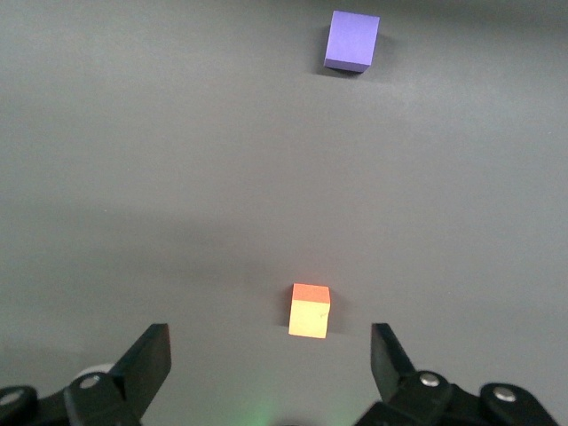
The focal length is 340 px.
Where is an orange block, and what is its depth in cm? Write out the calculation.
Pixel: (310, 311)
Endpoints: (307, 336), (312, 285)
Size in the image = √((312 - 307)² + (336 - 285)²) = 51 px
Real size ≈ 8.3 cm
Depth = focal length · real size / size in the image = 340 · 8.3 / 51 = 55.3 cm
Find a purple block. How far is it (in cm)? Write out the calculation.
Pixel: (351, 41)
Endpoints: (327, 38), (374, 46)
Size in the image = √((374 - 327)² + (46 - 38)²) = 48 px
Real size ≈ 6.3 cm
Depth = focal length · real size / size in the image = 340 · 6.3 / 48 = 44.6 cm
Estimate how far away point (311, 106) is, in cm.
52.5
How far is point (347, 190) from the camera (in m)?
0.551
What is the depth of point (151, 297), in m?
0.615
